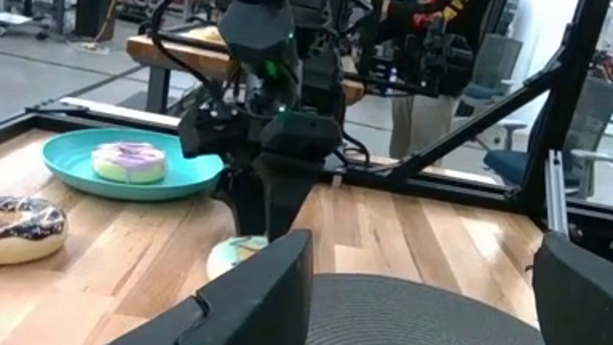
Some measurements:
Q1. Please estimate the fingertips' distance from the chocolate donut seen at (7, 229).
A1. 42.9 centimeters.

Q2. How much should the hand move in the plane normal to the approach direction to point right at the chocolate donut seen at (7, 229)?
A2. Left by 31.0 centimeters, down by 12.8 centimeters.

